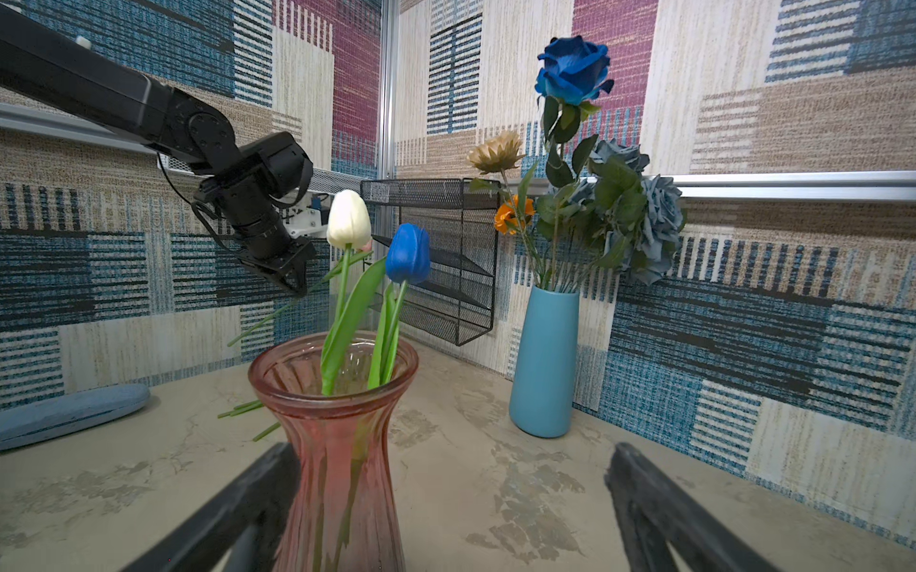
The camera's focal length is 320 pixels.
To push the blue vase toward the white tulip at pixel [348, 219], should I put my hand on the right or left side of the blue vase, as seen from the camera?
Right.
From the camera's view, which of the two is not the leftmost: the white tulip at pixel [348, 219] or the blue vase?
The blue vase.
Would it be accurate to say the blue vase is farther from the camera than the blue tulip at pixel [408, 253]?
Yes.
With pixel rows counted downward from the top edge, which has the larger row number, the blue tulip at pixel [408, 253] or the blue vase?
The blue vase.
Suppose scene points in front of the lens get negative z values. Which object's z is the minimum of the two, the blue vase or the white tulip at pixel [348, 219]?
The blue vase.
